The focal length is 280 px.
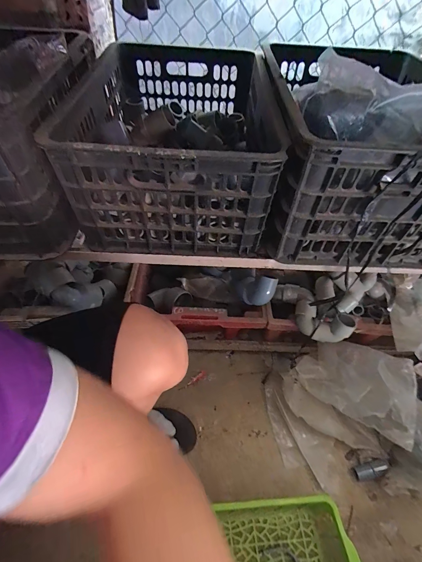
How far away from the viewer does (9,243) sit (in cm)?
43.4

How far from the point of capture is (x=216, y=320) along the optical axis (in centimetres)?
69.7

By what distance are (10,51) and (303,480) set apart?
3.125 ft

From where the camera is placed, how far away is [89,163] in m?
0.345

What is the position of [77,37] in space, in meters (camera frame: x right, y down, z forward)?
(-0.257, -0.471, 0.539)

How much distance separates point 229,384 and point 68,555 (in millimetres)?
444

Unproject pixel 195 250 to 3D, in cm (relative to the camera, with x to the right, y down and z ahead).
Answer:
(-2.7, -5.2, 47.2)

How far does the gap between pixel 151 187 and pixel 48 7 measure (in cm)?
73.6

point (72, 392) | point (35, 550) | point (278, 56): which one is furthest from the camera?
point (278, 56)

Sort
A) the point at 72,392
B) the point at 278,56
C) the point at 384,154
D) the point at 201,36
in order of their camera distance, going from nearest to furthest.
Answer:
the point at 72,392, the point at 384,154, the point at 278,56, the point at 201,36

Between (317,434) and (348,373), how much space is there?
159 millimetres

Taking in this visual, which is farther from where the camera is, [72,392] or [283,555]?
[283,555]

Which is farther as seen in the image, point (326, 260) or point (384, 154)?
point (326, 260)

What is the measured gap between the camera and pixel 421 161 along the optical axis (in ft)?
1.081

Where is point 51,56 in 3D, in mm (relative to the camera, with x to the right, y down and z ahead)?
(-234, -329, 410)

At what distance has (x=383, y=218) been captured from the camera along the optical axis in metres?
0.397

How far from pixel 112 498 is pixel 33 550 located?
0.563 m

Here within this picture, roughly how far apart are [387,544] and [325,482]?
145 millimetres

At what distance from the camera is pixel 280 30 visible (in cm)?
79.1

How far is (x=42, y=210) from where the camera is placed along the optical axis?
1.278 ft

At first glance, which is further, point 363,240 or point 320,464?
point 320,464

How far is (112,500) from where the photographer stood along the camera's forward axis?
15.5 centimetres

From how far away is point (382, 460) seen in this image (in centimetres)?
61.7
